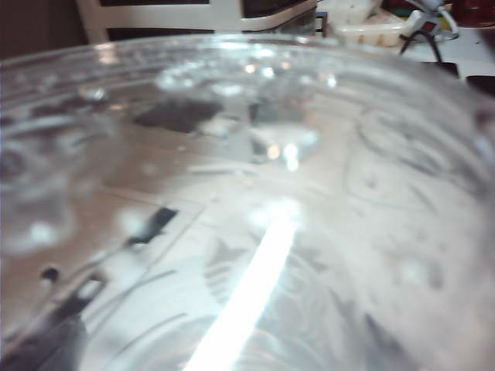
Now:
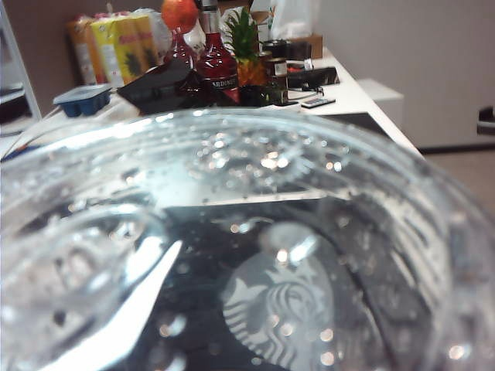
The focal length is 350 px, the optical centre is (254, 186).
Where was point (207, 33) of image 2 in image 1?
out of view
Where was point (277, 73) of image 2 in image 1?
out of view
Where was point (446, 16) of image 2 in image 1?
out of view
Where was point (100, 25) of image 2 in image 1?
out of view
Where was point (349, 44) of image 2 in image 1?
out of view
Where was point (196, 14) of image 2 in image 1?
out of view
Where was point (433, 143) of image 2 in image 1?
out of view
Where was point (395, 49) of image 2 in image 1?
out of view
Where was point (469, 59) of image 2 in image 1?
out of view
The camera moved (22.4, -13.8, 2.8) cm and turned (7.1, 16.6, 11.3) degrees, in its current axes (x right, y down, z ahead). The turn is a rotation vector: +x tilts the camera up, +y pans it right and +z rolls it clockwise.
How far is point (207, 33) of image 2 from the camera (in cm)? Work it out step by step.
In image 1: out of view, so can't triangulate
Depth by eye: about 70.1 cm
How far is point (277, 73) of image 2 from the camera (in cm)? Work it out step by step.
In image 1: out of view, so can't triangulate
Depth by eye: about 82.5 cm
